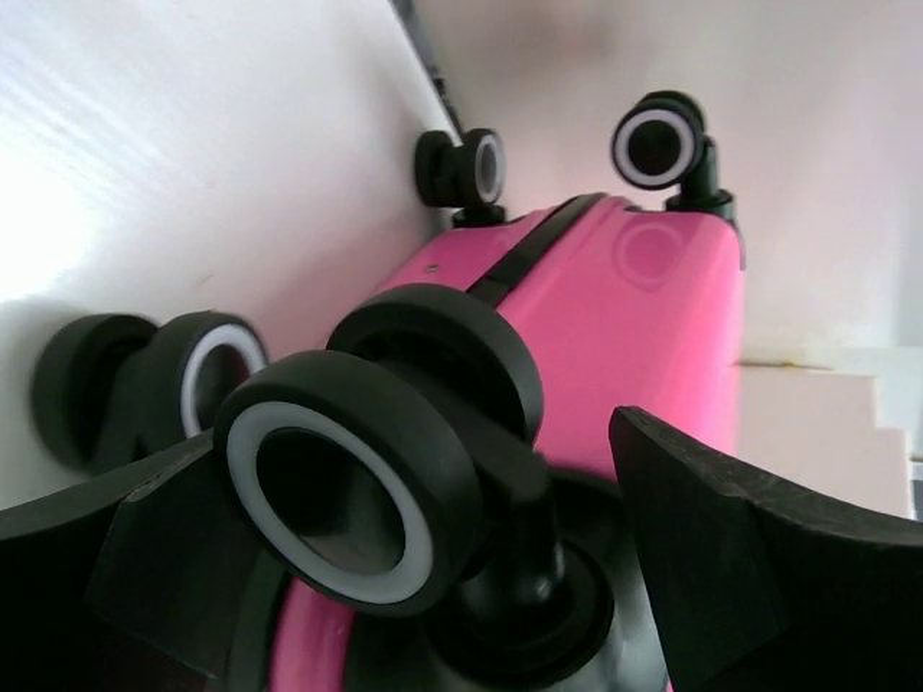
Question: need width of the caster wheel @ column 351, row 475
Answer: Approx. 5.1 cm.

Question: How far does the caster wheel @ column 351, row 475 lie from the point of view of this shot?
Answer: Approx. 9.9 cm.

